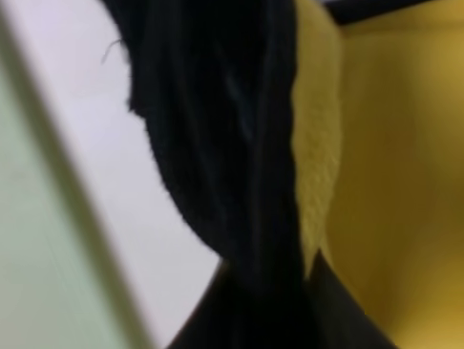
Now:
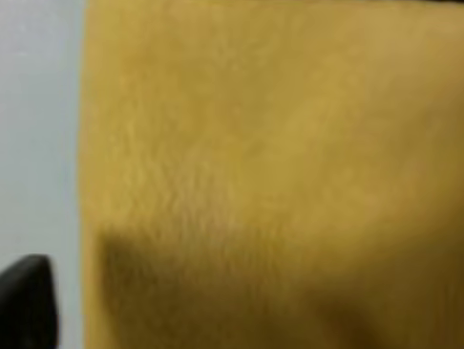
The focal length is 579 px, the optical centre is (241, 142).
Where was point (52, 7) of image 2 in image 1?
out of view
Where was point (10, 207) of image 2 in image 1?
out of view
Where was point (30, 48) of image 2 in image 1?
out of view
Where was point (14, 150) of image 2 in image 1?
out of view
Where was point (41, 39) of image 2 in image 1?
out of view
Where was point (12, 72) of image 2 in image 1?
out of view
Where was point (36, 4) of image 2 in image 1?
out of view
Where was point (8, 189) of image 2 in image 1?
out of view
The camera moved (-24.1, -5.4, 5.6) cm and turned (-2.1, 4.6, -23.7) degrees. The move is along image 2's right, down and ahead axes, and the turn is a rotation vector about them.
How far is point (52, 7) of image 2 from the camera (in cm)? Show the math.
In image 1: out of view, so can't triangulate
Depth ≈ 17.6 cm
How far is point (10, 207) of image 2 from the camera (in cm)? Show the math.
In image 1: out of view, so can't triangulate
Depth ≈ 18.9 cm
